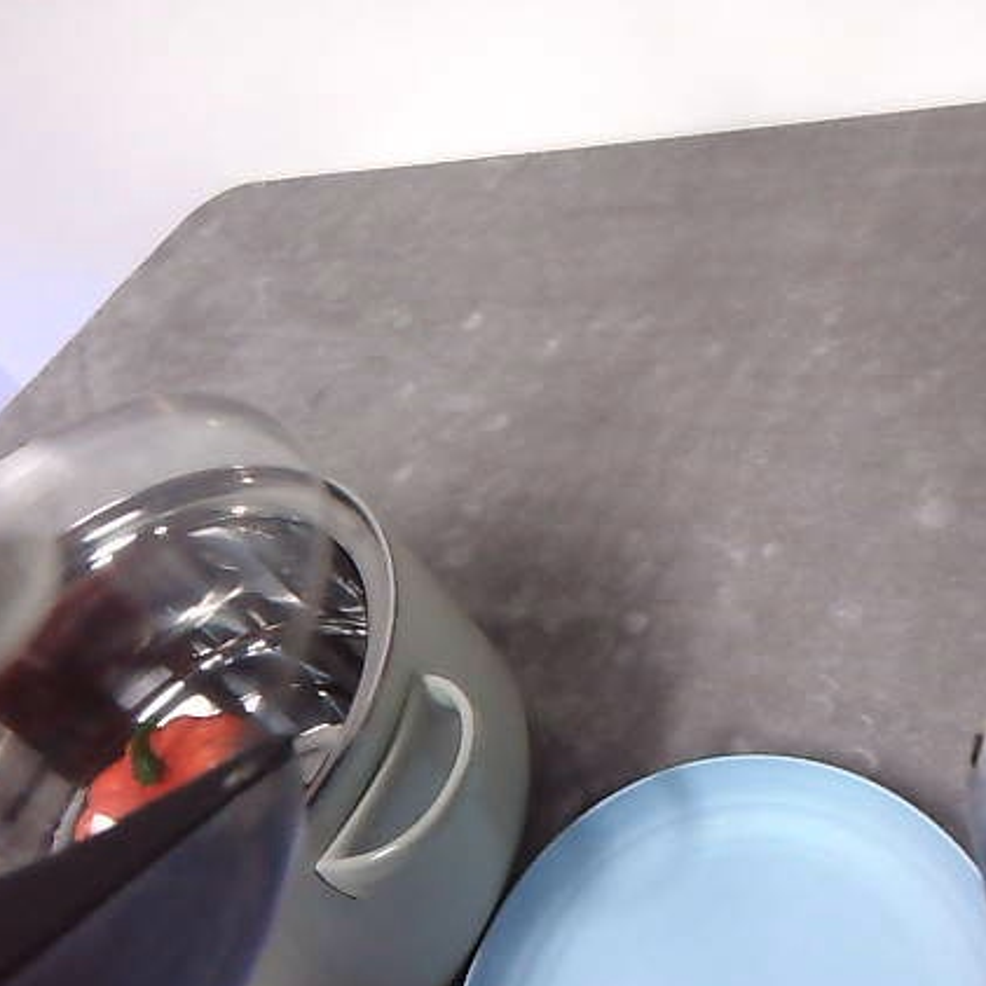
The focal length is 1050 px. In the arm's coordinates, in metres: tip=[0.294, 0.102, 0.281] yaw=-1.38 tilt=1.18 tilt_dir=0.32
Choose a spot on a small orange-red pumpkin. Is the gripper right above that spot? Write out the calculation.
Small orange-red pumpkin: at (169, 764)
Where the gripper would land: below the picture
Offset right in the picture ≈ -0.243 m
Offset up in the picture ≈ 0.160 m
Picture right, in the arm's axes = (cos(yaw), sin(yaw)) = (cos(-1.38), sin(-1.38)) = (0.190, -0.982)
Picture up, in the arm's axes = (-sin(yaw), cos(yaw)) = (0.982, 0.190)
Move = offset right × picture right + offset up × picture up = -0.243 × (0.190, -0.982) + 0.160 × (0.982, 0.190) = (0.111, 0.269) m
New position = tip + move = (0.294, 0.102) + (0.111, 0.269) = (0.405, 0.371) m
Length of the move = √(0.111² + 0.269²) = 0.291 m
Lined up (within 0.02 m)? 0.291 ≥ 0.02, so no
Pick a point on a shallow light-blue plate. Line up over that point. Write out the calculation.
Shallow light-blue plate: at (806, 916)
Where the gripper would land: below the picture
Offset right in the picture ≈ -0.011 m
Offset up in the picture ≈ 0.106 m
Picture right, in the arm's axes = (cos(yaw), sin(yaw)) = (cos(-1.38), sin(-1.38)) = (0.190, -0.982)
Picture up, in the arm's axes = (-sin(yaw), cos(yaw)) = (0.982, 0.190)
Move = offset right × picture right + offset up × picture up = -0.011 × (0.190, -0.982) + 0.106 × (0.982, 0.190) = (0.102, 0.031) m
New position = tip + move = (0.294, 0.102) + (0.102, 0.031) = (0.396, 0.133) m
Length of the move = √(0.102² + 0.031²) = 0.107 m
Lined up before the move (within 0.02 m)? 0.107 ≥ 0.02, so no
